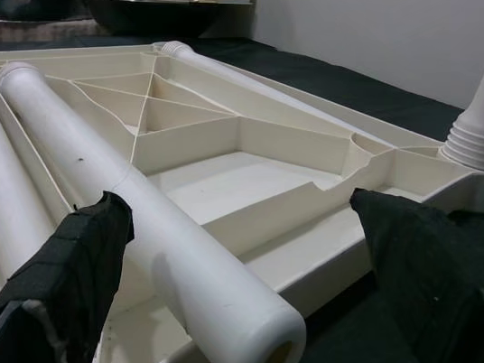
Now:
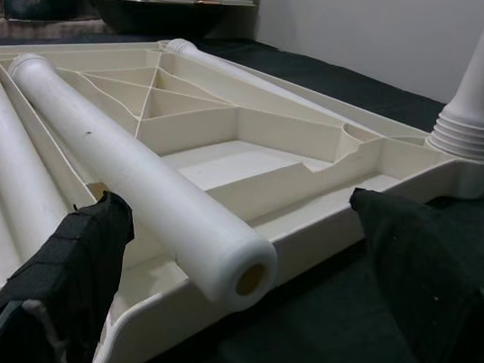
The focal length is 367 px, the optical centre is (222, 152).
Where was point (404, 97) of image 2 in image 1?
[407, 99]
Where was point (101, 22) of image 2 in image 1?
[94, 22]
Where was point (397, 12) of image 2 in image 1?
[399, 10]
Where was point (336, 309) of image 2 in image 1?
[357, 354]
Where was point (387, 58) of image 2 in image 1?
[389, 57]
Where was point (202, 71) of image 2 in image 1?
[200, 76]
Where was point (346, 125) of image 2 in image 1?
[354, 136]
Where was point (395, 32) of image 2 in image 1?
[397, 30]
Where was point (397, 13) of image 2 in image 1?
[399, 11]
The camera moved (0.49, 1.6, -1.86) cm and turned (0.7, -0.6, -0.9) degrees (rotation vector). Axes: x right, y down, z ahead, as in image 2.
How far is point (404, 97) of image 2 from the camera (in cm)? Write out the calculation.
Same point in image 1: (407, 99)
Lens distortion: small
Without the rotation = (407, 99) rotated by (-0.7, 0.6, 0.9) degrees = (412, 106)
Parallax in y = 106 - 97 = 9 px, too small to triangulate
Depth ≈ 59.5 cm
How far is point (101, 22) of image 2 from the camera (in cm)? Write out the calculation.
Same point in image 1: (94, 22)
Lens distortion: small
Without the rotation = (94, 22) rotated by (-0.7, 0.6, 0.9) degrees = (101, 26)
Parallax in y = 26 - 22 = 4 px, too small to triangulate
Depth ≈ 109.8 cm
